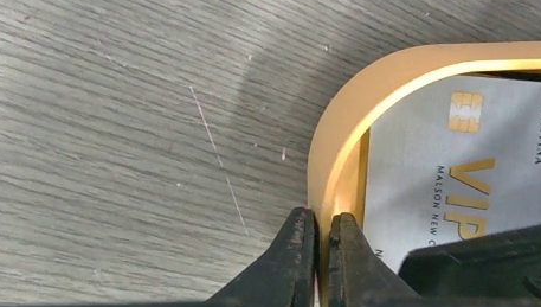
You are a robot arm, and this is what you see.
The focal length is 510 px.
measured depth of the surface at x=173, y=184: 15.7 centimeters
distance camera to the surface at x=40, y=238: 15.3 centimeters
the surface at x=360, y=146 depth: 14.9 centimeters
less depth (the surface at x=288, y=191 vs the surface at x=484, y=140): the surface at x=484, y=140
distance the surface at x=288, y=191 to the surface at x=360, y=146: 3.0 centimeters
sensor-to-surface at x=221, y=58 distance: 15.1 centimeters
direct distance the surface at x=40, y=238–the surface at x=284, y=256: 8.2 centimeters
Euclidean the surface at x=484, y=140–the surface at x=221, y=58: 8.0 centimeters
